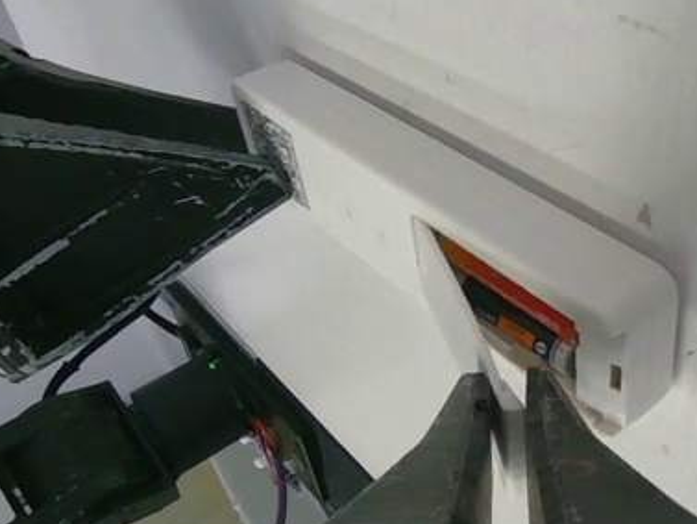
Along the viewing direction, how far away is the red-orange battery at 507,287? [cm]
around 15.9 cm
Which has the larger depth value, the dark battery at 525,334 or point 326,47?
point 326,47
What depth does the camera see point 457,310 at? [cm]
around 17.4 cm
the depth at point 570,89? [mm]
around 147 mm
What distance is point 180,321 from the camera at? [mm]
around 612 mm
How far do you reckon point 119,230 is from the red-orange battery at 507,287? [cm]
around 11.7 cm
